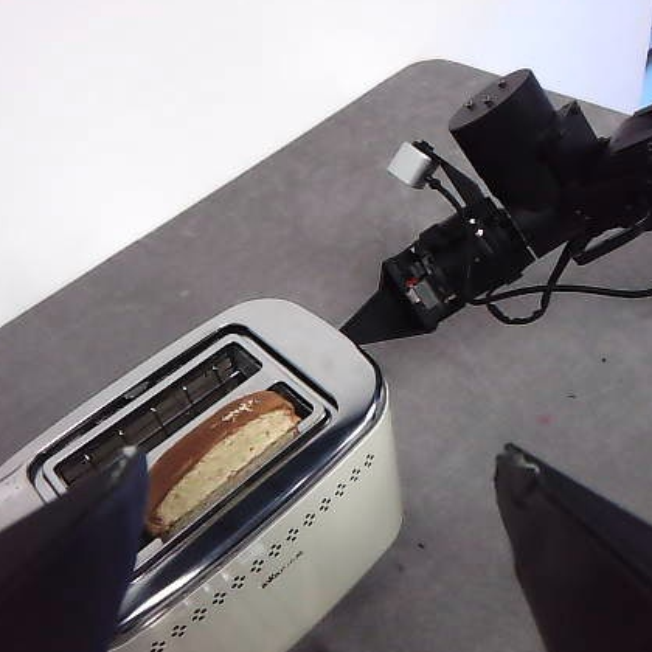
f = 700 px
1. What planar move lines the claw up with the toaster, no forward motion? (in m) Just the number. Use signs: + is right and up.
[-0.056, -0.207]
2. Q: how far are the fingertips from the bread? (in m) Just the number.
0.281
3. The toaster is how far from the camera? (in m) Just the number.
0.398
